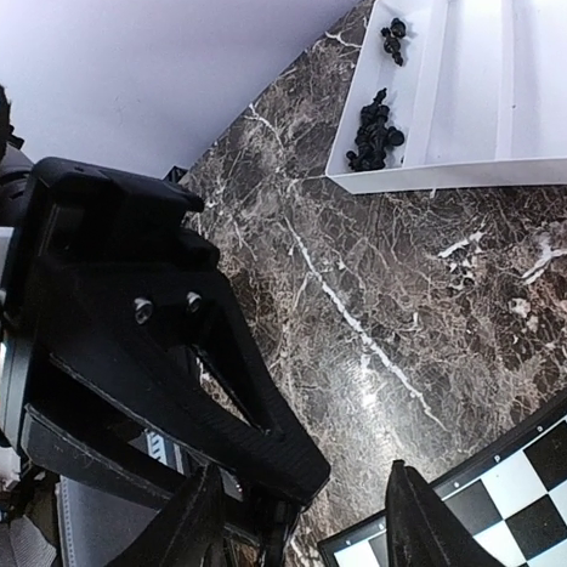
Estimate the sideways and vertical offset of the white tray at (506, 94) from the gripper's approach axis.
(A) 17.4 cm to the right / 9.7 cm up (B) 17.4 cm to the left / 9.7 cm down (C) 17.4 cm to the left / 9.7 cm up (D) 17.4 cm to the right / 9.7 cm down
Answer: (A)
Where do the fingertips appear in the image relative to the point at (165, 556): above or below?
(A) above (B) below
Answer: (A)
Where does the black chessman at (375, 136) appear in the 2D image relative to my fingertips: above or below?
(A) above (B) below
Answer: (A)
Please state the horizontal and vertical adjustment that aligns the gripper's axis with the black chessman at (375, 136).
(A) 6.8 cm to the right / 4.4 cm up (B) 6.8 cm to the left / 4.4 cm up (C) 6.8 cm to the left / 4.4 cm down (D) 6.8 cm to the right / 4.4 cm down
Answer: (A)
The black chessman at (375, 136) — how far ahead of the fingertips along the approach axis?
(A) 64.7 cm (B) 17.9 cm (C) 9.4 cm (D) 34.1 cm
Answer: (D)
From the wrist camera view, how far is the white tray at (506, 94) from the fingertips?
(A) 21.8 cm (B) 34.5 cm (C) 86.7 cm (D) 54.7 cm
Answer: (B)
